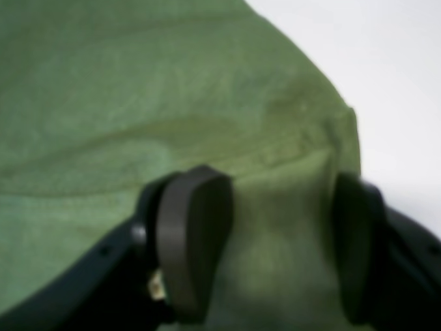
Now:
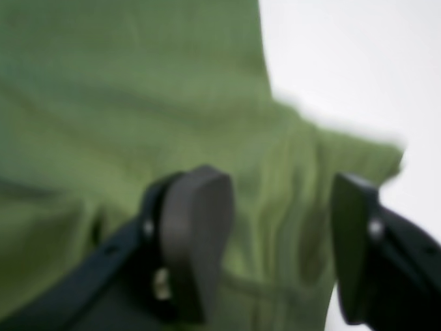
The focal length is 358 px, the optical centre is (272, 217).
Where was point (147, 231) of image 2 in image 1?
on the gripper
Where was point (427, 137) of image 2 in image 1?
out of view
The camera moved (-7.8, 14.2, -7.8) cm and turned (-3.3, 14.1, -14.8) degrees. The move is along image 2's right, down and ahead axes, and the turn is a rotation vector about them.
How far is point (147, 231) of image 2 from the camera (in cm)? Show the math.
Match in image 1: it moves with the camera, so can't triangulate
Estimated depth ~ 8.4 cm
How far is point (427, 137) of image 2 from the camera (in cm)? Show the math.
Match in image 1: out of view, so can't triangulate
Estimated depth ~ 21.2 cm
